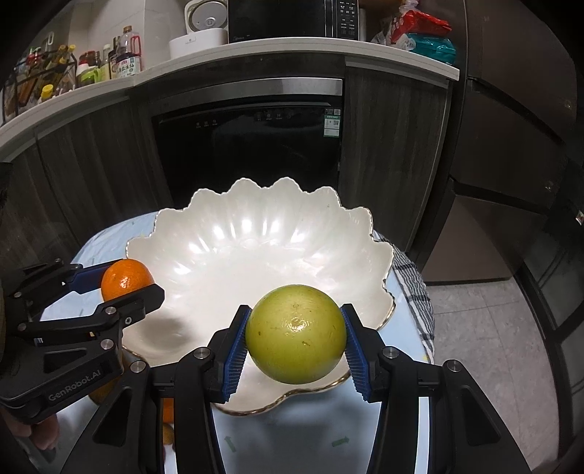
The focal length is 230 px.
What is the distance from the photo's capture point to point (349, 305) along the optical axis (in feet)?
0.360

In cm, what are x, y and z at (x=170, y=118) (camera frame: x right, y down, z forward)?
(-38.2, -40.4, 52.3)

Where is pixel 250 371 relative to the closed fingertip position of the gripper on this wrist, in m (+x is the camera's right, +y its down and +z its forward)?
(-0.039, 0.067, 0.040)

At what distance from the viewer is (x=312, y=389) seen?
11.8 centimetres

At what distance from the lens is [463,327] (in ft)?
2.199

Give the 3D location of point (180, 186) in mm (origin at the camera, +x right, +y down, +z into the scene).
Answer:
(-404, -227, 694)

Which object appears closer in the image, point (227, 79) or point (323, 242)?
point (323, 242)

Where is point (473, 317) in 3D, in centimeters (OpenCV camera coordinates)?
(75.4, 28.4, 69.6)

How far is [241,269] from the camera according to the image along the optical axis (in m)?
0.270

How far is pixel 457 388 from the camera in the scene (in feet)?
0.162

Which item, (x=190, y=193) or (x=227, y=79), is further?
(x=190, y=193)

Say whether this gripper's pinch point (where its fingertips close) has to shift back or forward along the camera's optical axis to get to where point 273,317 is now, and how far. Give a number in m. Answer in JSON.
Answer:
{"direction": "back", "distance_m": 0.044}

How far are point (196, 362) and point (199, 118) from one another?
2.226ft

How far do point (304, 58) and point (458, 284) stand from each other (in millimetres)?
1059

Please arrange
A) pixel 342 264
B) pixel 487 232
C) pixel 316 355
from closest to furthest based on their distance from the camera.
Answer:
pixel 316 355 → pixel 342 264 → pixel 487 232

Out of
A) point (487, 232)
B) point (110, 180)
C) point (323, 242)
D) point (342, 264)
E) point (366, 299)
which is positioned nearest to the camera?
point (366, 299)

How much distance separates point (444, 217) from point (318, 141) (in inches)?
18.19

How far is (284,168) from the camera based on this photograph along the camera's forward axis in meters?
0.650

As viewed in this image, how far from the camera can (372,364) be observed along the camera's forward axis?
0.068 m

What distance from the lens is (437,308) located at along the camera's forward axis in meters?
0.750

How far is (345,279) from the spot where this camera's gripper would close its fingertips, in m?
0.116

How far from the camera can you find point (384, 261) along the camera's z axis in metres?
0.192

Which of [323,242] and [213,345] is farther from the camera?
[323,242]

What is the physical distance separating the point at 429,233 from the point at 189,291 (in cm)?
76.3

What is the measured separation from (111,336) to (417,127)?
2.463ft

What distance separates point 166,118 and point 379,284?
0.724 metres

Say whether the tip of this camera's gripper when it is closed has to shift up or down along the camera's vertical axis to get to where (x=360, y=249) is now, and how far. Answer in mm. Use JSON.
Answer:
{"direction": "up", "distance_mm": 38}
